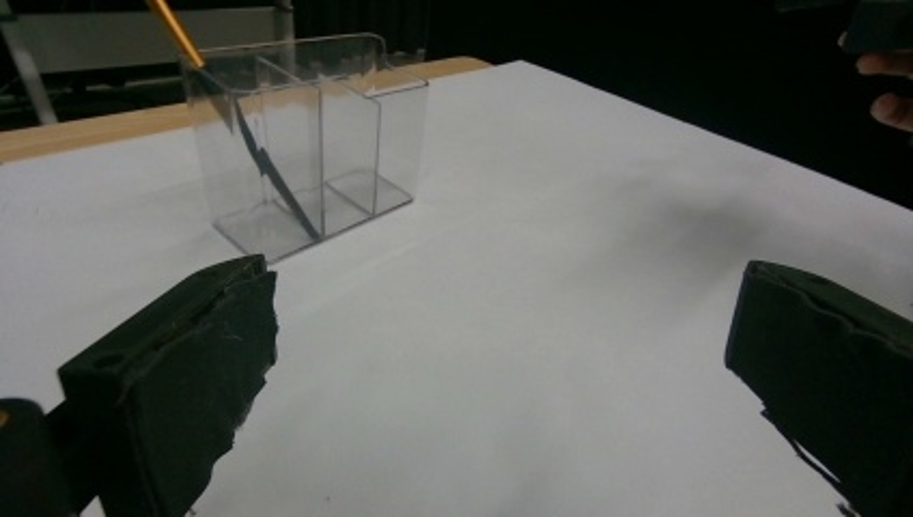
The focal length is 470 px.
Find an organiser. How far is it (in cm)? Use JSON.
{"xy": [308, 113], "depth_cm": 23.7}
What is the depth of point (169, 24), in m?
0.223
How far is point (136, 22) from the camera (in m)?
1.371
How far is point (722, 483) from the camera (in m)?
0.202
